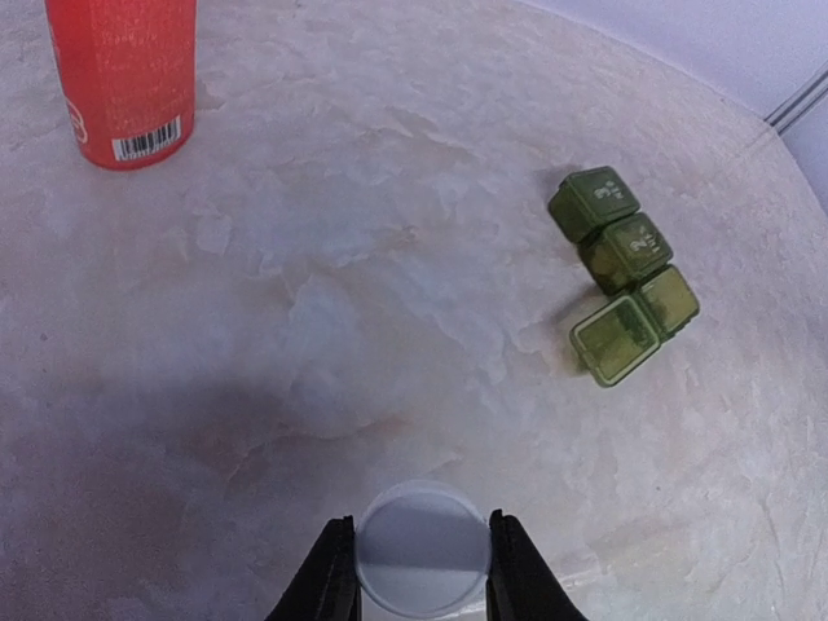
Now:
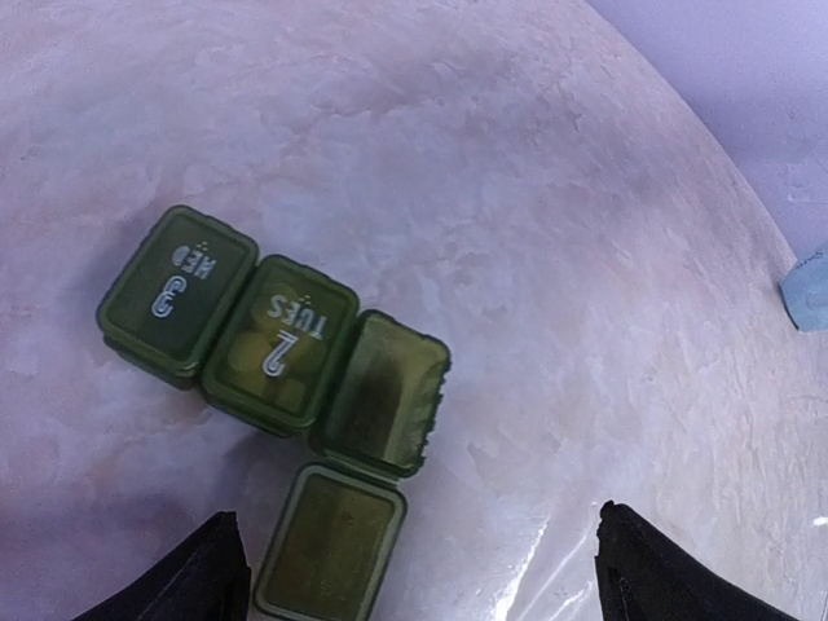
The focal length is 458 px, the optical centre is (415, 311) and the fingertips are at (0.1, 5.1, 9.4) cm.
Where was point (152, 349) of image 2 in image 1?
[590, 206]
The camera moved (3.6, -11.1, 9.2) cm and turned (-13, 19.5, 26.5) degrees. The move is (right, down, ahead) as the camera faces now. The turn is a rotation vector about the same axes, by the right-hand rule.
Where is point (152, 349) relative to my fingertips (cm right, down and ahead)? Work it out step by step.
In image 1: (590, 206)
Lens distortion: too large to triangulate
Depth: about 9.1 cm
Right of the camera: about -5.9 cm
Down from the camera: about 0.9 cm
Offset = (right, down, depth) - fingertips = (-5.9, 0.9, 9.1) - (0.1, 5.1, 9.4) = (-6.0, -4.2, -0.3) cm
If I closed now, would that point be between the fingertips? no
